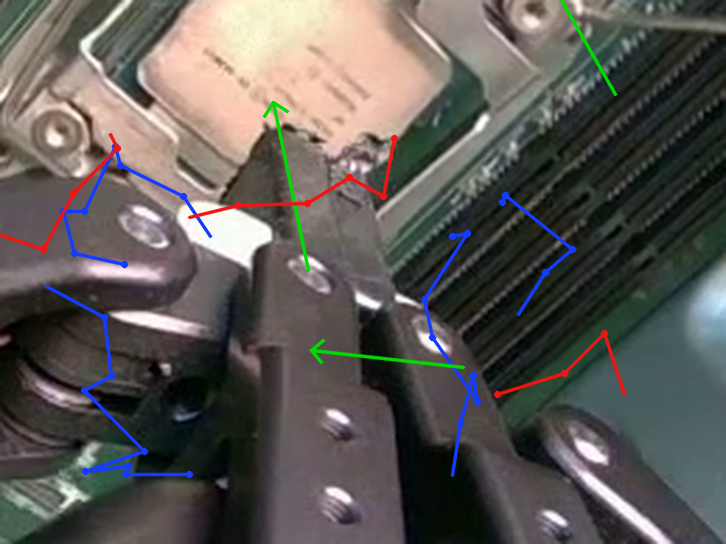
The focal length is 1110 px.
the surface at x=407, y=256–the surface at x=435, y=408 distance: 105 mm
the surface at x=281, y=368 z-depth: 98 mm
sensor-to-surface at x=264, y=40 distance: 184 mm
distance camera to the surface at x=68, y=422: 108 mm
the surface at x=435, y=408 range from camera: 112 mm
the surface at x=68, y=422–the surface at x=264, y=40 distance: 94 mm
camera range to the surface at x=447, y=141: 198 mm
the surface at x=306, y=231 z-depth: 139 mm
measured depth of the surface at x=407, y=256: 216 mm
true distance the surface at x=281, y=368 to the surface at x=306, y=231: 44 mm
